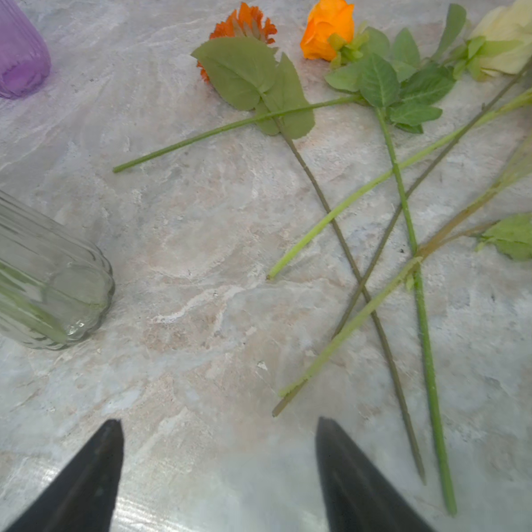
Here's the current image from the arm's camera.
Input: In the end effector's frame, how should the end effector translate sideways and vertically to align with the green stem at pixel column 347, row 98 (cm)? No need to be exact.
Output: right 15 cm / up 9 cm
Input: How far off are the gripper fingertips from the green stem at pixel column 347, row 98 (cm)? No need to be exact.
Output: roughly 39 cm
